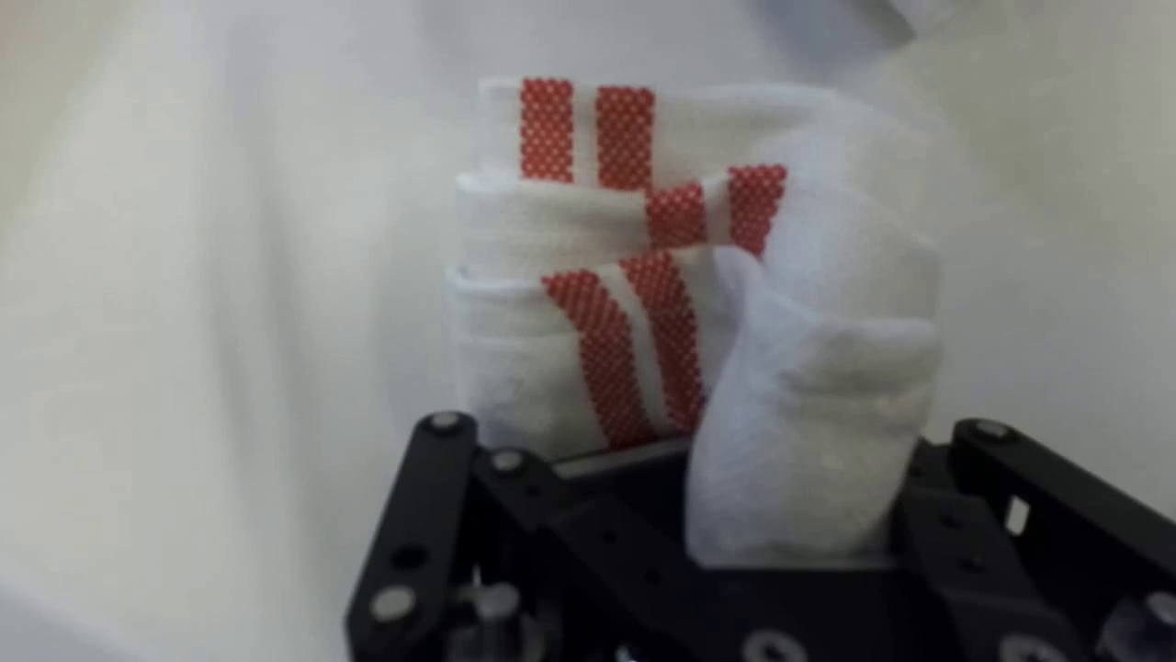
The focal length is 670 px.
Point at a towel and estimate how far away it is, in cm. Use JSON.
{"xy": [695, 272], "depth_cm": 13.0}
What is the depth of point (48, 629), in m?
0.171
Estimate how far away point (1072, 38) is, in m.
0.164
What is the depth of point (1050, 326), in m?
0.165
